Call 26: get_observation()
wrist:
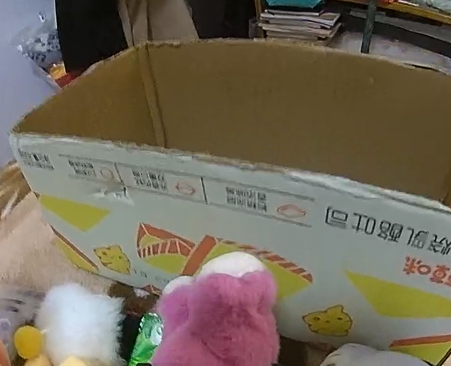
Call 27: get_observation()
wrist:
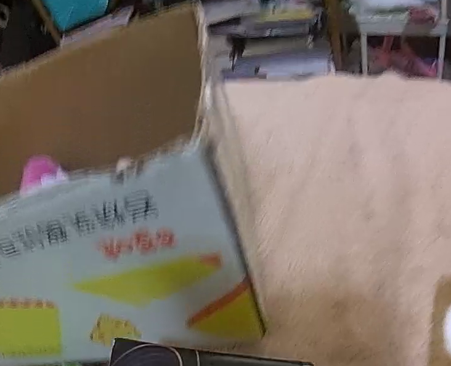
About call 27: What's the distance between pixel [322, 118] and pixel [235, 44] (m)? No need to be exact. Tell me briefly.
approx 0.74 m
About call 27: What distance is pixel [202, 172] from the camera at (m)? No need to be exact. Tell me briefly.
I'd estimate 0.10 m.
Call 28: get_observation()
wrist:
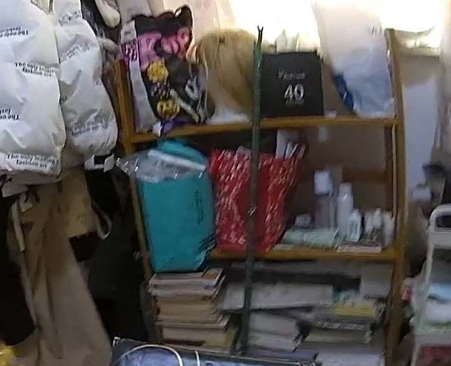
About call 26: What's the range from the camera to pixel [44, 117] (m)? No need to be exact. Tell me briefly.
Pixel [44, 117] sits about 0.21 m away.
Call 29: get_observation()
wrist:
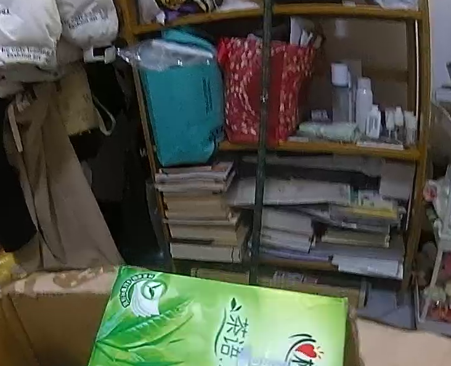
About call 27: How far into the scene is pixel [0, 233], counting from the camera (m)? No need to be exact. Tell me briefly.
Somewhere near 0.10 m.
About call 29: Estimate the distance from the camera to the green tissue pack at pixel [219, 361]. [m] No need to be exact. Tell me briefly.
Depth: 0.09 m.
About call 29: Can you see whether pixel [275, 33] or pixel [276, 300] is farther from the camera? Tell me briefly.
Pixel [275, 33] is farther.
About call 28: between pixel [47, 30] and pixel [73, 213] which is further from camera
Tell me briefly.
I'd go with pixel [73, 213].
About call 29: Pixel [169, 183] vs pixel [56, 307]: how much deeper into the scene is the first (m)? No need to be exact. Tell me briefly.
0.74 m farther.
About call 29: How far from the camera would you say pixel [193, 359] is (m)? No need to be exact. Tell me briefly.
0.09 m.
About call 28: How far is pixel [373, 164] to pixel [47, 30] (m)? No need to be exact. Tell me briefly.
About 0.94 m apart.
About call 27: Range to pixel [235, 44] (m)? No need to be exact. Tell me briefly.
It's 0.95 m away.
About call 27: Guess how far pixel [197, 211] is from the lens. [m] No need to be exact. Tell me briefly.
Roughly 0.11 m from the viewpoint.
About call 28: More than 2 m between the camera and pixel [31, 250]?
no
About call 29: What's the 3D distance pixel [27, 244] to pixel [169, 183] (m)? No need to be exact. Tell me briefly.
I'd say 0.44 m.
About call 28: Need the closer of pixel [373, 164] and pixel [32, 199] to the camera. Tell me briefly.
Pixel [32, 199] is closer.
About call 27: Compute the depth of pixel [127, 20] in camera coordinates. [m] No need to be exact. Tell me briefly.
0.86 m.
